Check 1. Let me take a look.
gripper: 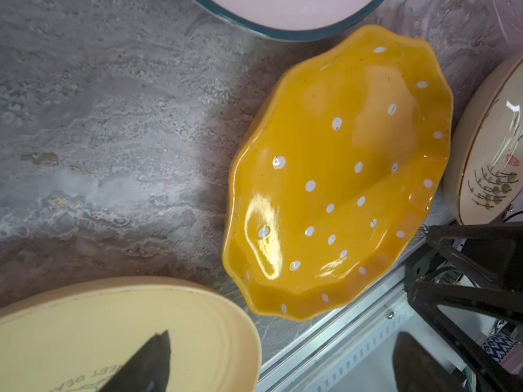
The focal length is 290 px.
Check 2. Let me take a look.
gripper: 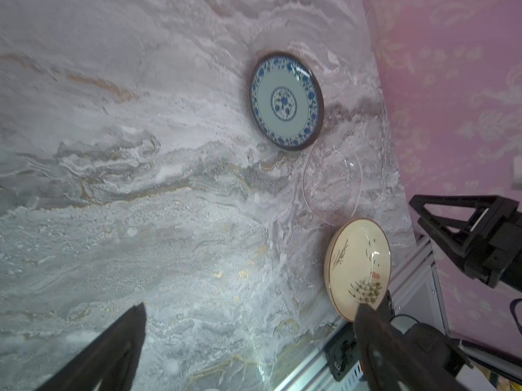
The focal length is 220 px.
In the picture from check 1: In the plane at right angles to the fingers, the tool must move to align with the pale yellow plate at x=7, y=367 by 0.136 meters to the left and 0.053 meters down.
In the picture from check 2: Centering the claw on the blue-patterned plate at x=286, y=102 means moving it 0.066 meters to the right and 0.043 meters up.
